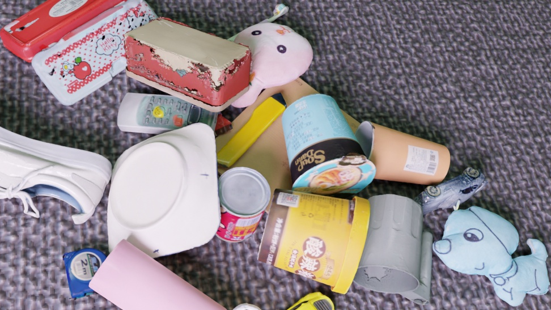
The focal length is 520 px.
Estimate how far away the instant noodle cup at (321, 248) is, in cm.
63.6
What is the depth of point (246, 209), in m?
0.611
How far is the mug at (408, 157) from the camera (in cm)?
72.8
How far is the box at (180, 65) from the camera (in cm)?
70.0
